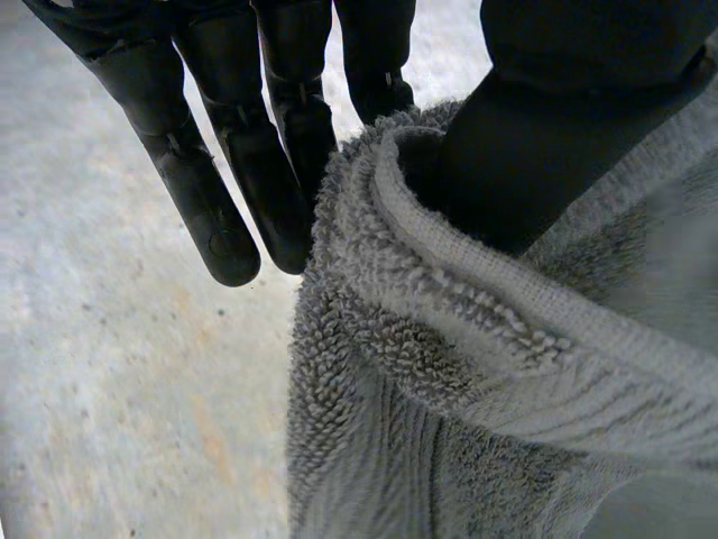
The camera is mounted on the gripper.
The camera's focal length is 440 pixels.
1. If you measured from the camera, how much farther would the point at x=452, y=84 be than the point at x=45, y=454? Use a full sentence.
Along the optical axis, the point at x=452, y=84 is offset behind the point at x=45, y=454 by 291mm.
2. Tell me the distance from the viewpoint to the point at x=175, y=266. Use a full sentence.
Measured from the camera, the point at x=175, y=266 is 607mm away.
3. Is the point at x=172, y=504 farther from the camera than the point at x=160, y=305? Return a boolean.
false
4. Compute the depth of the point at x=2, y=428 in camera coordinates. Use a full sentence.
The estimated depth of the point at x=2, y=428 from the camera is 502mm.
5. i need the depth for the point at x=118, y=421
Use a full sentence.
The range from the camera to the point at x=118, y=421 is 508mm.
6. how far the point at x=172, y=504 from the point at x=452, y=84
Use a full sentence.
The distance from the point at x=172, y=504 to the point at x=452, y=84 is 757mm.
